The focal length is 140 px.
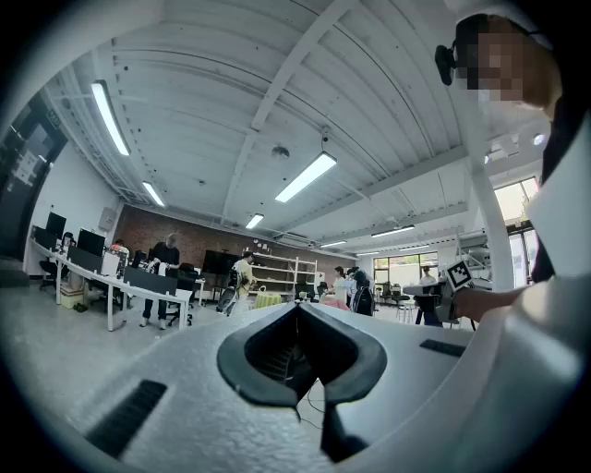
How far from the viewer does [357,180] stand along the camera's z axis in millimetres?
2178

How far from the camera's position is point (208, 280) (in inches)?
155.39

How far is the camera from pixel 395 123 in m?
1.11

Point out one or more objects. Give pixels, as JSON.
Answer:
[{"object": "desk", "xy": [110, 285]}]

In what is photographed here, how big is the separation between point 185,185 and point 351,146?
3.36 meters

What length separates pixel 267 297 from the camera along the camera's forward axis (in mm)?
3197

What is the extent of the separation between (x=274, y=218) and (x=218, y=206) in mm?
1645

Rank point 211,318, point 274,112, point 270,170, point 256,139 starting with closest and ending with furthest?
1. point 274,112
2. point 256,139
3. point 270,170
4. point 211,318

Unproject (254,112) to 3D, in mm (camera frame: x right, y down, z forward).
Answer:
(-449, -1335, 1207)

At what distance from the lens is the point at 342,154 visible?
171.2cm

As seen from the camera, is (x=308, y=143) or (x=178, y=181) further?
(x=178, y=181)

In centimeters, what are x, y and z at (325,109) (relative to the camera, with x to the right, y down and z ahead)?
(30.9, -129.7, 114.9)

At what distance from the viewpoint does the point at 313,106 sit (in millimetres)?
1138

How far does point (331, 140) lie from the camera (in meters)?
1.52

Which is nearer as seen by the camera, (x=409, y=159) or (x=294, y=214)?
(x=409, y=159)

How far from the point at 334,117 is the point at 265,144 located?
931mm

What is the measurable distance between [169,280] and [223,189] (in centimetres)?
205.6

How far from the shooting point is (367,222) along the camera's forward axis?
366.8 centimetres
